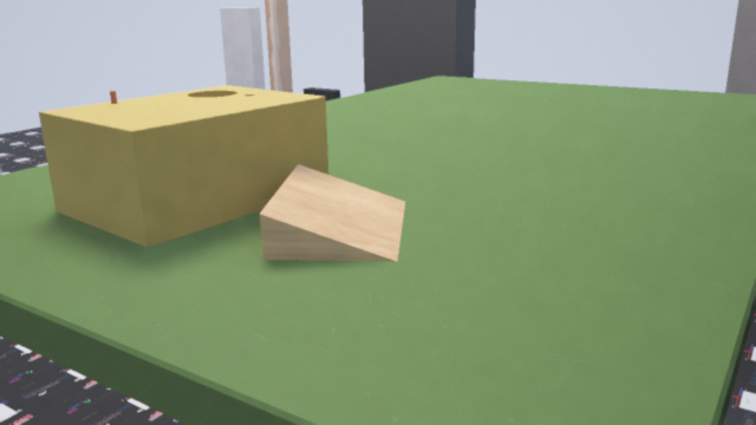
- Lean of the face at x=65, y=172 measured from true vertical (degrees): 0
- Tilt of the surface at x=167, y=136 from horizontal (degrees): 90
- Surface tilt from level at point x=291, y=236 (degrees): 90
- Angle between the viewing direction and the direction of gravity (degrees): 72
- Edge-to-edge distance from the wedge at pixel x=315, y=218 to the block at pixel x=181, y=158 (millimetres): 6
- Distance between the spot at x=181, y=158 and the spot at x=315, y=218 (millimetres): 103
